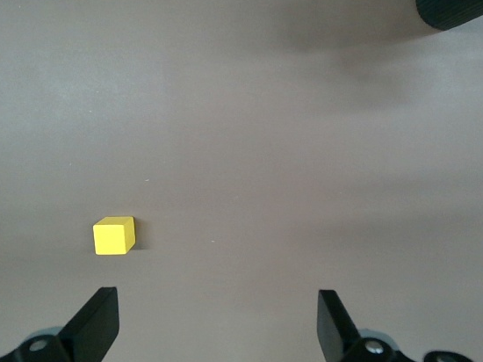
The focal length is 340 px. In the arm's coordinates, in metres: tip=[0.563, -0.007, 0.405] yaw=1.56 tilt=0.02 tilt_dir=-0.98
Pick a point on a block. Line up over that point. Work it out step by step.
Block: pixel (113, 232)
Going straight down, the gripper lands at: (239, 178)
Error right in the image: about -0.196 m
Error up in the image: about -0.074 m
Image right, in the arm's axes = (cos(yaw), sin(yaw)) = (cos(1.56), sin(1.56)) = (0.011, 1.000)
Image up, in the arm's axes = (-sin(yaw), cos(yaw)) = (-1.000, 0.011)
Move = error right * image right + error up * image up = -0.196 * (0.011, 1.000) + (-0.074) * (-1.000, 0.011) = (0.072, -0.197) m
Target = tip + move = (0.563, -0.007) + (0.072, -0.197) = (0.635, -0.204) m
Distance to move = sqrt(0.072^2 + (-0.197)^2) = 0.210 m
Lined up to begin with (within 0.02 m)? 0.210 >= 0.02, so no
